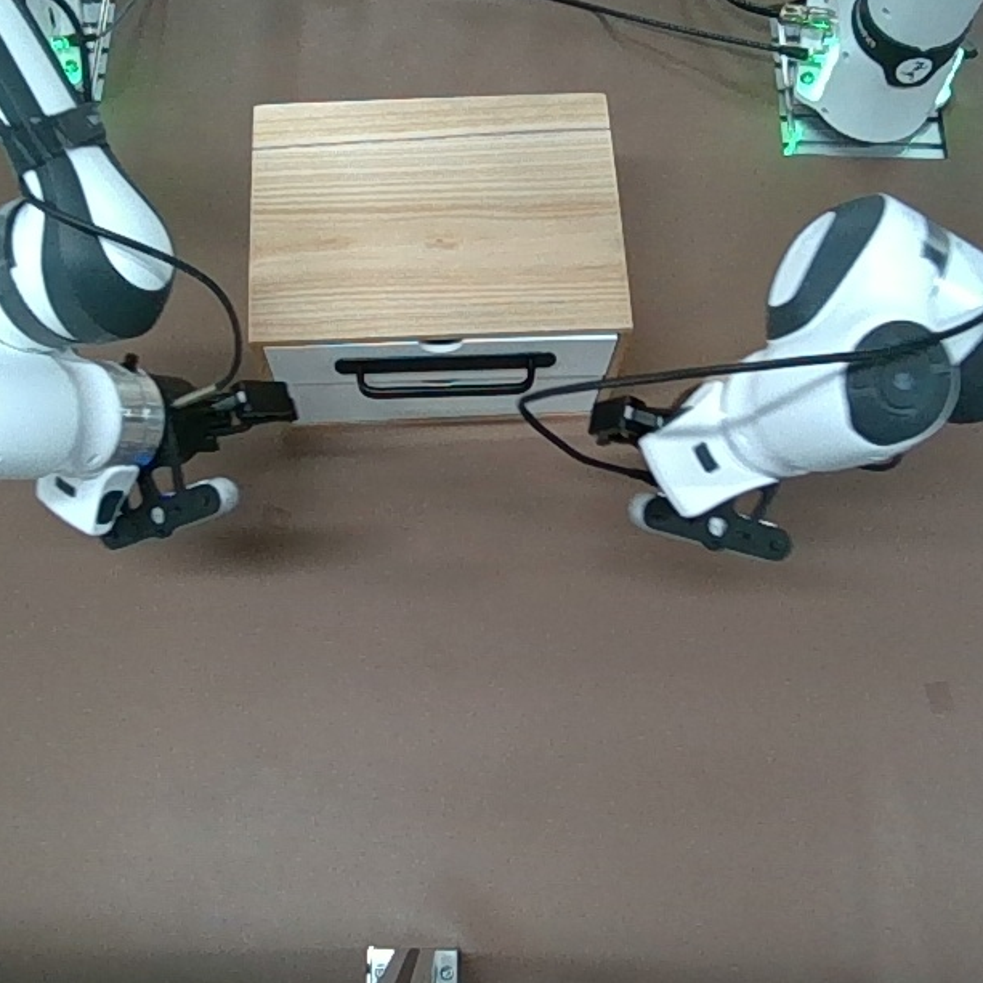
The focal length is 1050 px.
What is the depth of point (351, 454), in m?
1.14
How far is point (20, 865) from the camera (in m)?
1.00
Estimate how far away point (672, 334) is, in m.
1.18
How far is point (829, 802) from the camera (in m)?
1.01
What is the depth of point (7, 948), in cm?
97.2
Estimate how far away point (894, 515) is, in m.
1.11
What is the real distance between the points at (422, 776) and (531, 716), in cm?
12.4
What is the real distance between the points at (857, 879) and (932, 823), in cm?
9.4
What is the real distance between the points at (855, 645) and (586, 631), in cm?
27.4
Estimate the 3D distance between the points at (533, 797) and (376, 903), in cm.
17.9
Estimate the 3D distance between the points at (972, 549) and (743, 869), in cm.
41.8
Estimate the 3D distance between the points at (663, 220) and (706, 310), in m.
0.13
